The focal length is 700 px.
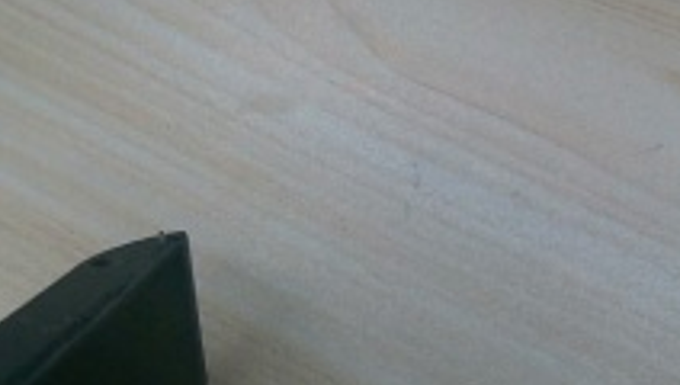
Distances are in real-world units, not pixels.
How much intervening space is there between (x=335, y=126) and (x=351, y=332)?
0.035m

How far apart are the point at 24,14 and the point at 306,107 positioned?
0.058 metres

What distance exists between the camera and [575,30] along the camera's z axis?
0.118m

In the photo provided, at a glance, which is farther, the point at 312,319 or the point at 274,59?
the point at 274,59

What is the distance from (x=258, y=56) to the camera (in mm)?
126

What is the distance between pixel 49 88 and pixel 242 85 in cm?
3.3

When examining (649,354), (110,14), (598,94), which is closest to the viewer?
(649,354)

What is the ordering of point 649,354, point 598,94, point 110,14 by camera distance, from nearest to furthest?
point 649,354 < point 598,94 < point 110,14

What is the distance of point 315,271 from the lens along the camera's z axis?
0.342ft

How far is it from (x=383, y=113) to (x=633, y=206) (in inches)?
1.69

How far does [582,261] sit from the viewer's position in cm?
9.8

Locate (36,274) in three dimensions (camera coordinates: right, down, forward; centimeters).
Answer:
(-4.4, 1.2, 11.3)

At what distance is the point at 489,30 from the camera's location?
0.397 ft

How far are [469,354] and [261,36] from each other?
6.7cm

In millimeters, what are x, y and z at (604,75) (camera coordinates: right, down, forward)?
(45, -20, 113)

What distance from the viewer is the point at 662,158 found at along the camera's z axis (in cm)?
10.3

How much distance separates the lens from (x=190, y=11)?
0.437ft

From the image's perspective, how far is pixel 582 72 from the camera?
114 mm

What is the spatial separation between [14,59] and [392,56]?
66mm

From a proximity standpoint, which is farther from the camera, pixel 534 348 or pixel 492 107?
pixel 492 107

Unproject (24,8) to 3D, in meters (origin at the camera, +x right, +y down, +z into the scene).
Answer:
(-0.056, -0.033, 0.140)

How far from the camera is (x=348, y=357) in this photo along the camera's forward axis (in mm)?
97
